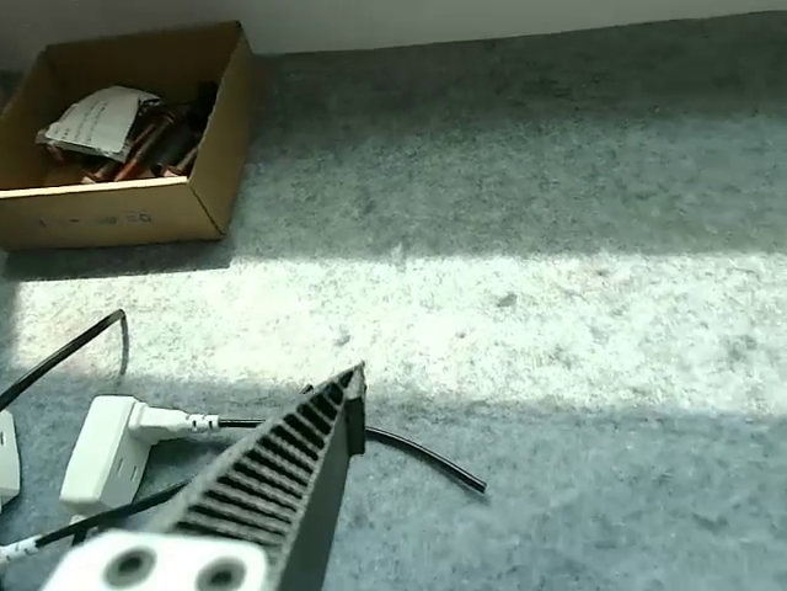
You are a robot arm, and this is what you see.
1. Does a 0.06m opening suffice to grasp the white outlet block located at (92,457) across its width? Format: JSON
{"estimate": true}
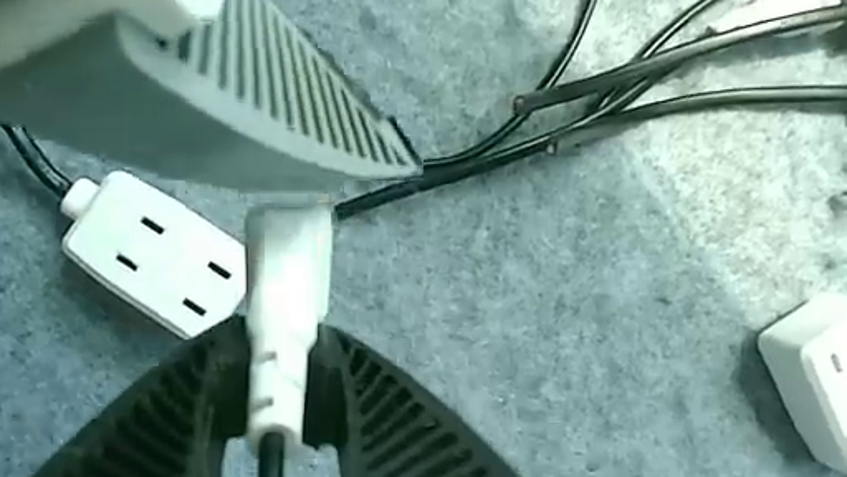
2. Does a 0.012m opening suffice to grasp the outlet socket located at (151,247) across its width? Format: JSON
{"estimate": false}
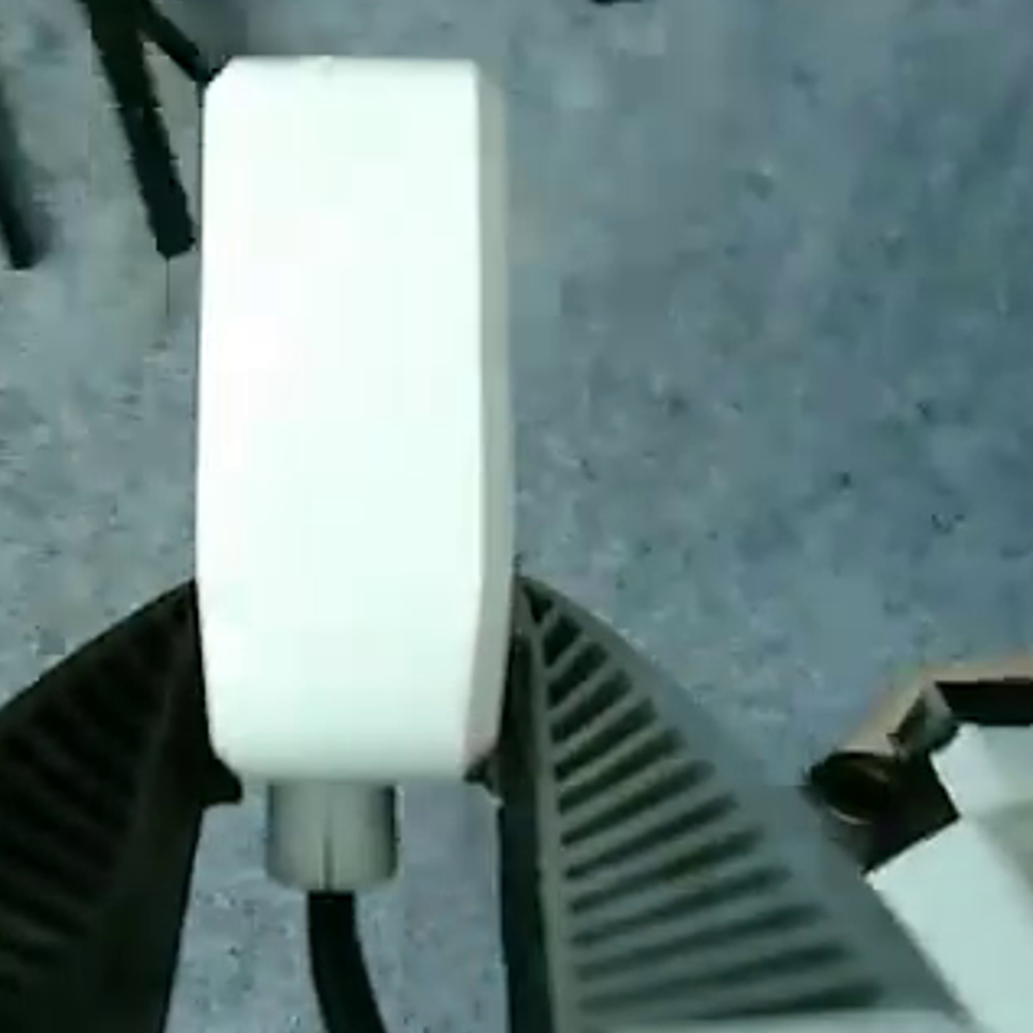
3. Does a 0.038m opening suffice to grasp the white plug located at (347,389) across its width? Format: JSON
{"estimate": true}
